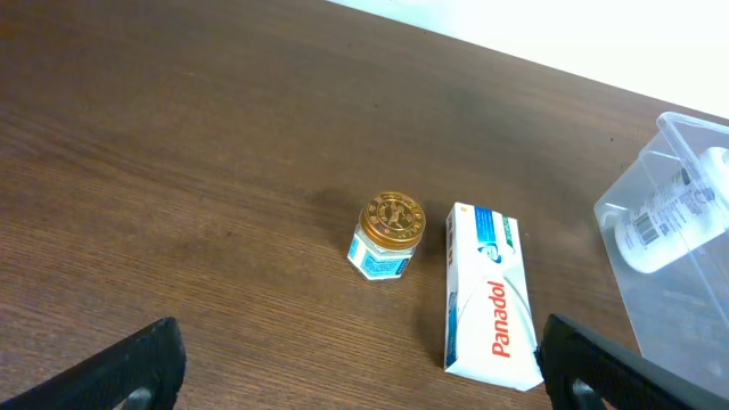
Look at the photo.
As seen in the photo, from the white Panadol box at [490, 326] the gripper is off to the left.
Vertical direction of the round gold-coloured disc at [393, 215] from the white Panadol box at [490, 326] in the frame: up
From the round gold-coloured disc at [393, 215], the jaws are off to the left as seen in the photo.
